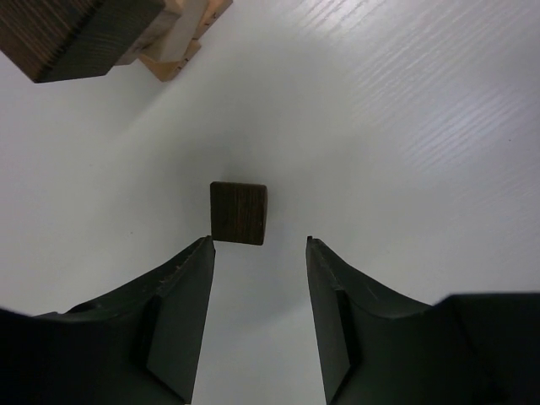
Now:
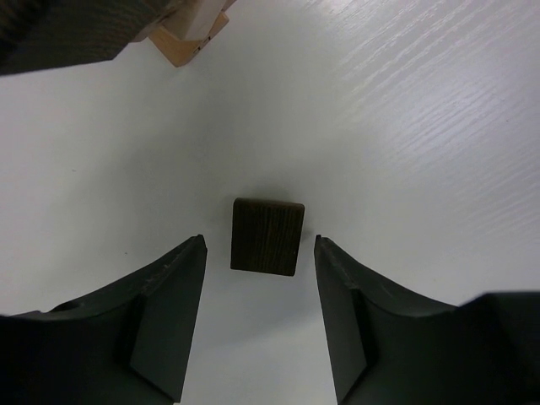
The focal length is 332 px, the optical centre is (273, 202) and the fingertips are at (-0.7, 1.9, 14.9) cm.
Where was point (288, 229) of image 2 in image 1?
[254, 205]
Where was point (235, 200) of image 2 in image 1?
[211, 184]
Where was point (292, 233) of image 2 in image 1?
[257, 207]
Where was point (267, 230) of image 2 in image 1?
[237, 207]
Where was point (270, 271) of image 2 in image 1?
[242, 241]
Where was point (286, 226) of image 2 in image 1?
[252, 202]
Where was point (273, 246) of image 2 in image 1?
[243, 219]
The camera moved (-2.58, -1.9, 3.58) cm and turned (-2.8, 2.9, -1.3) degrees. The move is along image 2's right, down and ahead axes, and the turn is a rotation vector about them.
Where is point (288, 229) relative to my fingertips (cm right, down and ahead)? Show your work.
Match in image 1: (254, 205)
Lens distortion: small
With the camera's turn undone = (254, 205) rotated by (2.8, -2.9, 1.3) degrees = (237, 188)
Shift in x = 237 - 288 = -51 px
Pixels from centre = 237 - 273 = -36 px
Depth = (focal length × move right - pixels from centre × move ahead) / shift = (332 × (-2.58) - (-36) × 3.58) / (-51) = (-856.56 - (-128.88)) / (-51) = -727.68 / (-51) = 14.3 cm
Right of the camera = (x - centre x) × depth / focal length = (288 - 273) × 14.3 / 332 = 0.6 cm
Down from the camera = (y - centre y) × depth / focal length = (229 - 202) × 14.3 / 332 = 1.2 cm
From the fingertips = (right, down, depth) - fingertips = (0.6, 1.2, 14.3) - (-0.7, 1.9, 14.9) = (1.3, -0.7, -0.6) cm
Between the fingers? yes
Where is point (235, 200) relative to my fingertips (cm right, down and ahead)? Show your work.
Match in image 1: (211, 184)
Lens distortion: small
With the camera's turn undone = (211, 184) rotated by (2.8, -2.9, 1.3) degrees = (194, 166)
Shift in x = 194 - 235 = -41 px
Pixels from centre = 194 - 273 = -79 px
Depth = (focal length × move right - pixels from centre × move ahead) / shift = (332 × (-2.58) - (-79) × 3.58) / (-41) = (-856.56 - (-282.82)) / (-41) = -573.74 / (-41) = 14.0 cm
Right of the camera = (x - centre x) × depth / focal length = (235 - 273) × 14.0 / 332 = -1.6 cm
Down from the camera = (y - centre y) × depth / focal length = (200 - 202) × 14.0 / 332 = -0.1 cm
From the fingertips = (right, down, depth) - fingertips = (-1.6, -0.1, 14.0) - (-0.7, 1.9, 14.9) = (-0.9, -2.0, -0.9) cm
Between the fingers? no
